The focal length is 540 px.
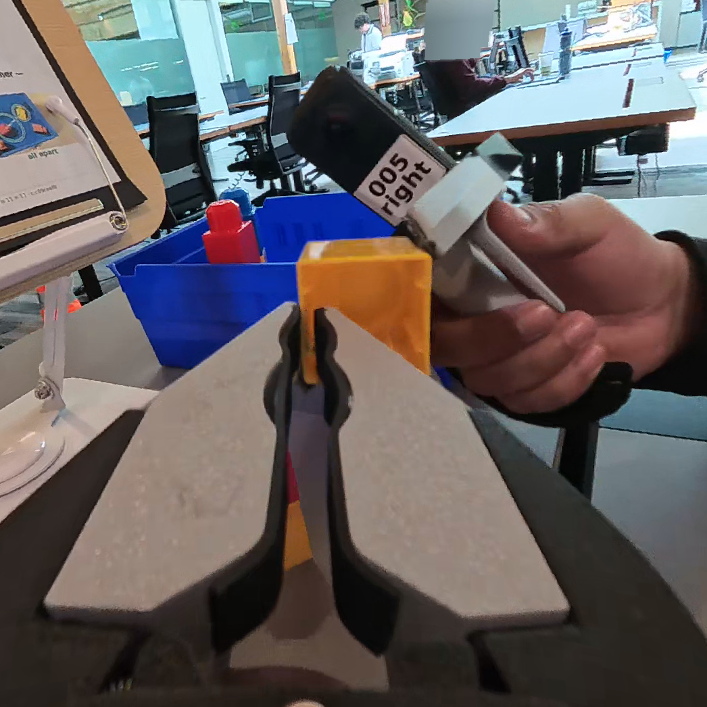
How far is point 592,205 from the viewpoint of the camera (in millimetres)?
236

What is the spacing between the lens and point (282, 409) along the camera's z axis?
4.06 inches

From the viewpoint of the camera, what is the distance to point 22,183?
31.4 centimetres

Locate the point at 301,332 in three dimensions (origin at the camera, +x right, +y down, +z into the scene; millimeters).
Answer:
(-13, -5, 130)

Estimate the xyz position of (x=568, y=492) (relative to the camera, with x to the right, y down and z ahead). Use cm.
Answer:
(3.1, 2.0, 8.2)

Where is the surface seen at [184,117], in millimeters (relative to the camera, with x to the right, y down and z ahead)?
(-937, -1295, 2926)

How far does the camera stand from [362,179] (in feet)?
0.93

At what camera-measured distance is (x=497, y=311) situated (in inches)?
9.01

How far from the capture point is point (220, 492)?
0.08m

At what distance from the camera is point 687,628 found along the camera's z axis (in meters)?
0.07

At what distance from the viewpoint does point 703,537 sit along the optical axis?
260 mm

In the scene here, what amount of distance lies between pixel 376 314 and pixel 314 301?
0.01m

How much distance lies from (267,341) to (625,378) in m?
0.19

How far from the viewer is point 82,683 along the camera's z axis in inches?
2.15

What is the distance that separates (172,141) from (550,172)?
2.02 m
